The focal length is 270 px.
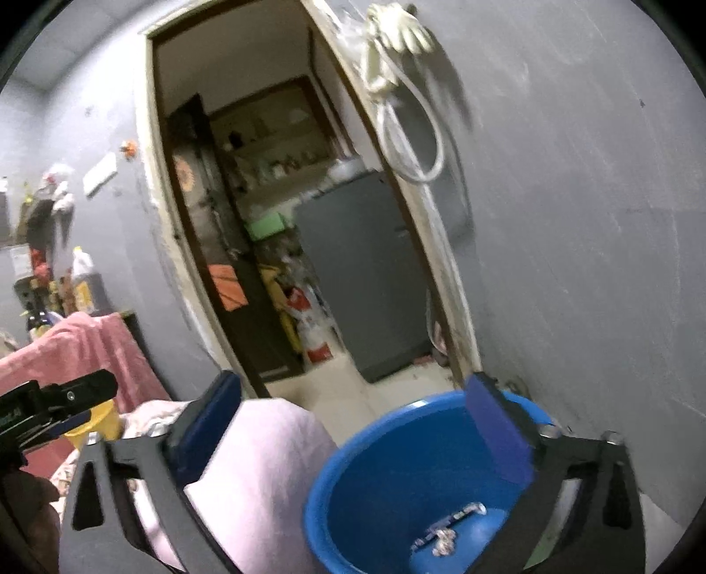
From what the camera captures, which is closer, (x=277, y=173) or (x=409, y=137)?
(x=409, y=137)

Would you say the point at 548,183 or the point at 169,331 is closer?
the point at 548,183

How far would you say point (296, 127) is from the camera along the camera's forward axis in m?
1.763

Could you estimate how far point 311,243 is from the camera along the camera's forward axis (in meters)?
1.053

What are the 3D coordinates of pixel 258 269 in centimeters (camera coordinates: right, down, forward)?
(-53.7, -14.9, 153.1)

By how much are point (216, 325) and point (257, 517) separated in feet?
2.207

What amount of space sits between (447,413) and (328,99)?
6.731 ft

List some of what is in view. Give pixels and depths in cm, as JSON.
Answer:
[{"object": "round blue plastic bucket", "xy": [375, 477], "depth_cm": 31.3}]

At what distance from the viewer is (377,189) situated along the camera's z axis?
1.072m

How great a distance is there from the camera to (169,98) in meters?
1.181

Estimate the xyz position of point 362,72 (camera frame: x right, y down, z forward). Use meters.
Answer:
(0.032, -0.559, 0.514)

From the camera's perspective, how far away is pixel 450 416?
31.7 cm

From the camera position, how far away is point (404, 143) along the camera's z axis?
67.2 centimetres

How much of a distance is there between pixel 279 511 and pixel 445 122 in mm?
834

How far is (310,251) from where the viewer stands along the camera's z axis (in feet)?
3.469

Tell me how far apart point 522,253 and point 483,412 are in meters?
0.592

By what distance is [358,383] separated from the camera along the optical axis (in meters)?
1.264

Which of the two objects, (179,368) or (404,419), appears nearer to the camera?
(404,419)
